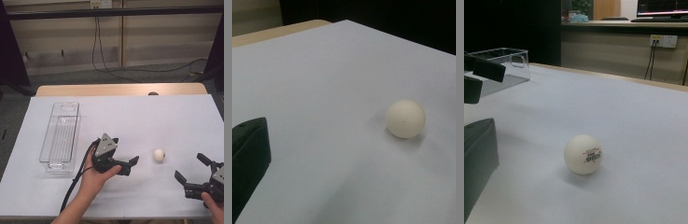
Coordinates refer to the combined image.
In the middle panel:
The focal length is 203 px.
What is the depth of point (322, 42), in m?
0.401
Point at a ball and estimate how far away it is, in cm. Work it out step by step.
Location: (406, 118)
Endpoints: (385, 118), (425, 118)
Apparent size = 425 - 385 = 40 px
Real size ~ 3.9 cm
Depth = focal length * real size / apparent size = 203 * 3.9 / 40 = 19.8 cm
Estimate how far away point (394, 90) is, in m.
0.289
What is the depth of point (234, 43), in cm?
40.4
